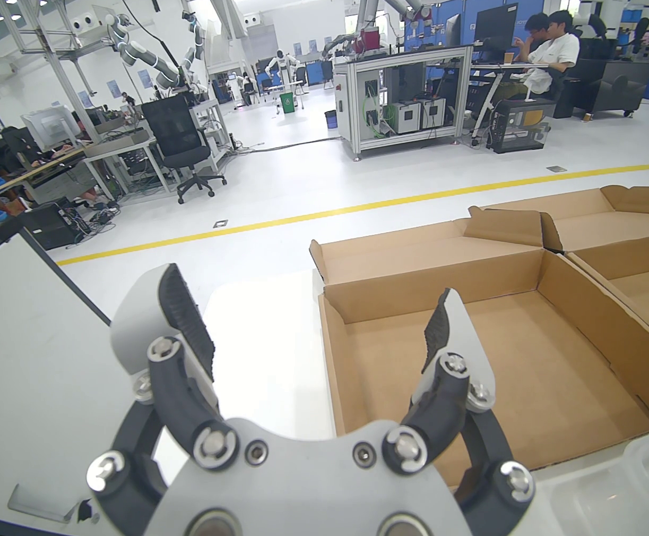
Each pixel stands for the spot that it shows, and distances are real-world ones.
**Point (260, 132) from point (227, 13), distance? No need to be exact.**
As the crow flies, point (260, 132) to point (227, 13) is 2.5m.

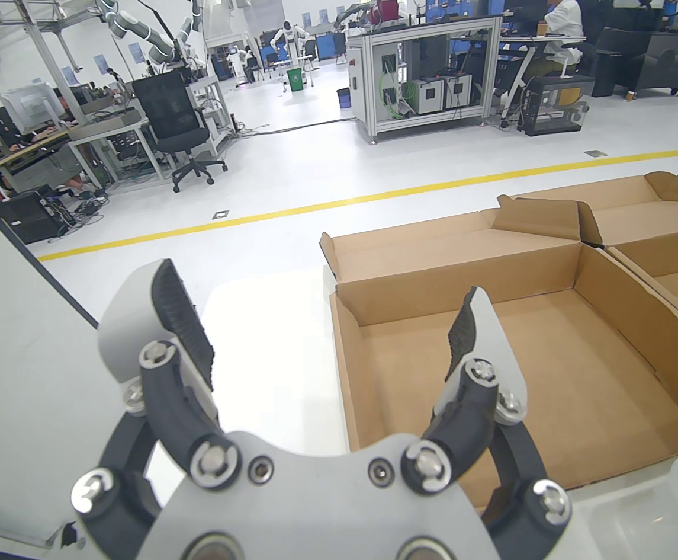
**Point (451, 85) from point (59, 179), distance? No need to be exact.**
As the crow flies, point (451, 85) to point (59, 179) is 4.4m.

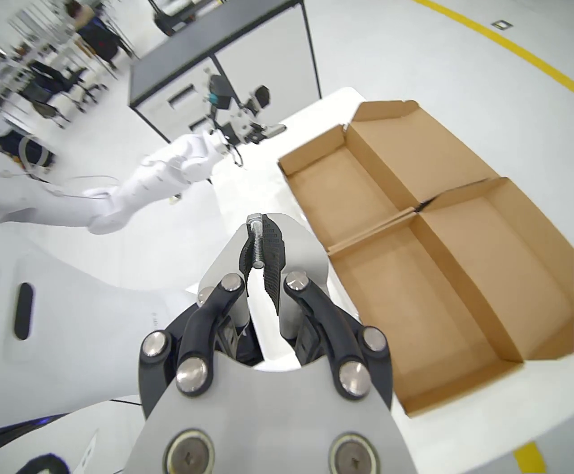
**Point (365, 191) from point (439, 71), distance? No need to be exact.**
As the crow flies, point (365, 191) to point (439, 71) is 1.7m.

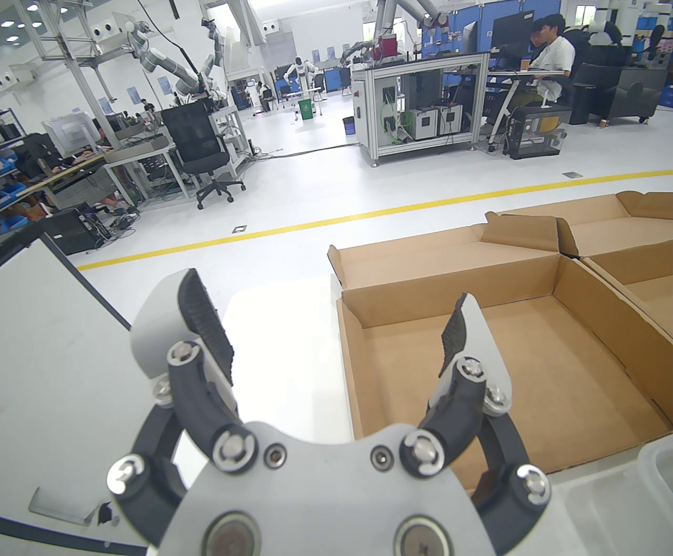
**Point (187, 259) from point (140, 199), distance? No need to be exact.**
As the crow flies, point (187, 259) to point (140, 199) is 2.3m.

